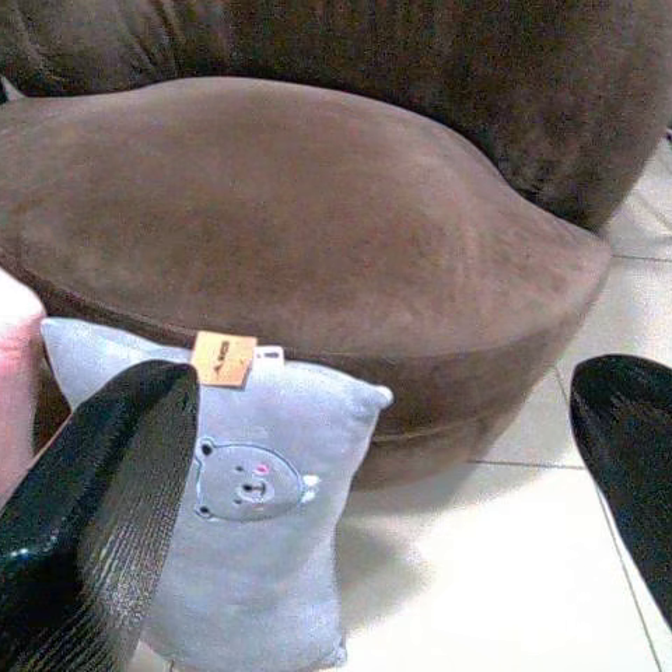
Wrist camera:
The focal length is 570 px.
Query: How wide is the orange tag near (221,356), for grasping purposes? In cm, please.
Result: 4.9
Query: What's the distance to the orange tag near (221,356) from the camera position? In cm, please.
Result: 45.4
